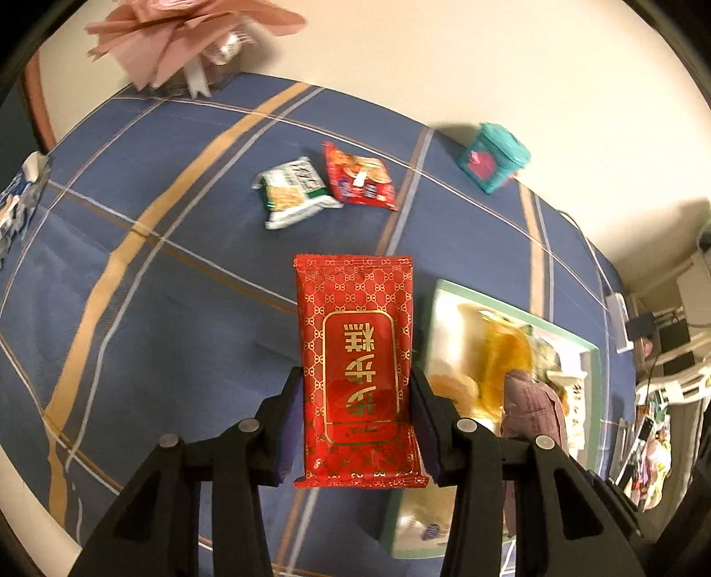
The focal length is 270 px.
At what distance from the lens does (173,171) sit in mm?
227

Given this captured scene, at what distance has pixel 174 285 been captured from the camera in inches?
7.50

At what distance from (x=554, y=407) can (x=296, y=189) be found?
25.2 centimetres

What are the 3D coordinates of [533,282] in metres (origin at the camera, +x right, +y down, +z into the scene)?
(0.236, -0.030, 0.303)

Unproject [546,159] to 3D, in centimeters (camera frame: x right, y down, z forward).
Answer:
(34.2, -26.0, 34.5)

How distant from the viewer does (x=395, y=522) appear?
0.144m

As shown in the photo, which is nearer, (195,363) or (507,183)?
(195,363)

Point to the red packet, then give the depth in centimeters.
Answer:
[355,355], 11.7 centimeters

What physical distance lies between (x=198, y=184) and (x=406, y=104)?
13.73 inches

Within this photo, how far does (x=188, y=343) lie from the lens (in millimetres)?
179

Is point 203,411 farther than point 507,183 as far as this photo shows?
No

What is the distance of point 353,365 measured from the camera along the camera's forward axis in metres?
0.115

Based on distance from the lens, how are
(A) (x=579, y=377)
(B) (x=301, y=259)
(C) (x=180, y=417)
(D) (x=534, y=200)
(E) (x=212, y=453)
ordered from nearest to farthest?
(E) (x=212, y=453)
(B) (x=301, y=259)
(C) (x=180, y=417)
(A) (x=579, y=377)
(D) (x=534, y=200)

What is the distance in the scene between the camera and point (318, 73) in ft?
1.112

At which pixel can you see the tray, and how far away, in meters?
[577, 341], 0.265 meters

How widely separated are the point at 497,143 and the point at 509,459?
1.212 ft

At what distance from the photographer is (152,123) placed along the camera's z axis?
247 mm

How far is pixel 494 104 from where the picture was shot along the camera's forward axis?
30.6 centimetres

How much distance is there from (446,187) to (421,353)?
0.229m
